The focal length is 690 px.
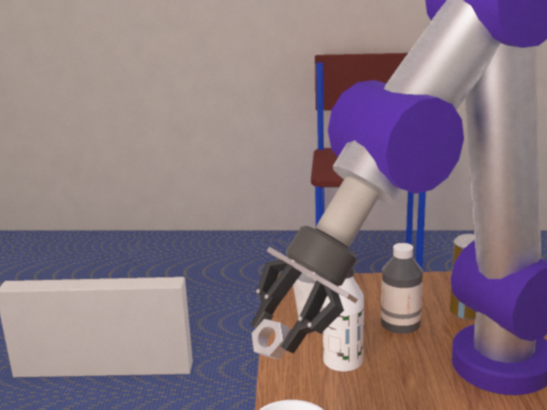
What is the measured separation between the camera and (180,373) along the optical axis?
7.276ft

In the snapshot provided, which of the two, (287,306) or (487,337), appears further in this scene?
(287,306)

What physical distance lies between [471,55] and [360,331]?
0.434m

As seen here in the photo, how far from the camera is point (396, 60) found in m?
2.741

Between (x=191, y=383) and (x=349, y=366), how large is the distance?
4.135 ft

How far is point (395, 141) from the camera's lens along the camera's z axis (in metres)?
0.739

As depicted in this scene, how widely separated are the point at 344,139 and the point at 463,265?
0.291 m

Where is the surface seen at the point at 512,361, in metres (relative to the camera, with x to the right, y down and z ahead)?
(0.332, 0.218, 0.957)

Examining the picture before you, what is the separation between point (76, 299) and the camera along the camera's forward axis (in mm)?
2128

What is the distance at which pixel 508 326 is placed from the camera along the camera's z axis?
0.908 m

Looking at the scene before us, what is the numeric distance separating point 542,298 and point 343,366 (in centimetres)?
29.5

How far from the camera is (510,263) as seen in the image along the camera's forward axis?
0.897 metres

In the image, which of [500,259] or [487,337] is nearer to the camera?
[500,259]

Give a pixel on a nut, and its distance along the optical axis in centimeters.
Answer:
[263,336], 79.7 centimeters

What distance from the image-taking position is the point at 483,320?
0.961m

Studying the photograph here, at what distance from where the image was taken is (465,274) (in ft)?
3.152

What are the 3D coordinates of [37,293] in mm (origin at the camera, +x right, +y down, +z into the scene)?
(-723, 271, 2123)

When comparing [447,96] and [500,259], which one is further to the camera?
[500,259]

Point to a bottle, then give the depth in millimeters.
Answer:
(345, 331), 989 millimeters
